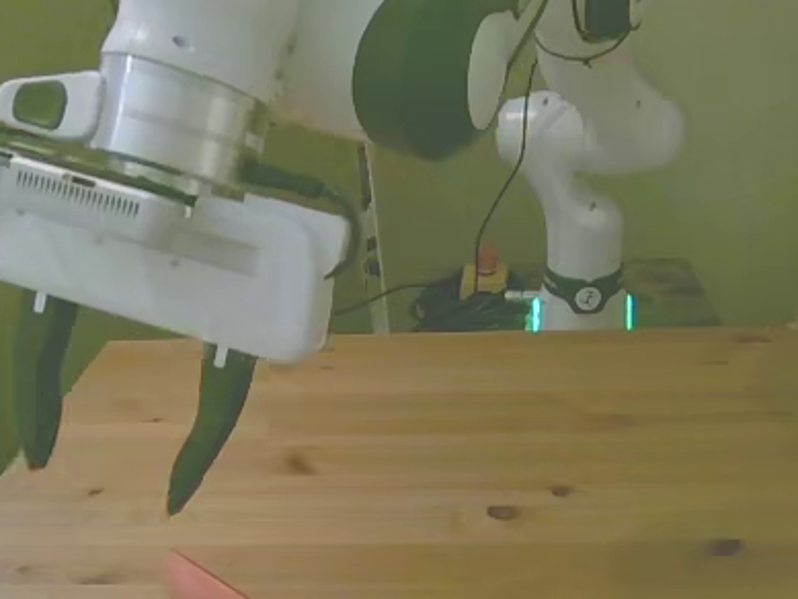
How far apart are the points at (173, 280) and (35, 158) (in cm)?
9.6
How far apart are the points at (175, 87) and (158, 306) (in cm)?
10.8
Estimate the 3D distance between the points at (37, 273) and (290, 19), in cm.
18.8
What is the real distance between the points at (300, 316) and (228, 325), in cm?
3.9
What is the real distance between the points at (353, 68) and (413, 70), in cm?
3.7
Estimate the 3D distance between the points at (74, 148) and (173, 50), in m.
0.08
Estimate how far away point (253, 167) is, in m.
0.41
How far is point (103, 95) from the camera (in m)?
0.38
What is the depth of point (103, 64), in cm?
37.9
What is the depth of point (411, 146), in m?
0.44
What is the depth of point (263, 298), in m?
0.40
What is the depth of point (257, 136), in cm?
40.7
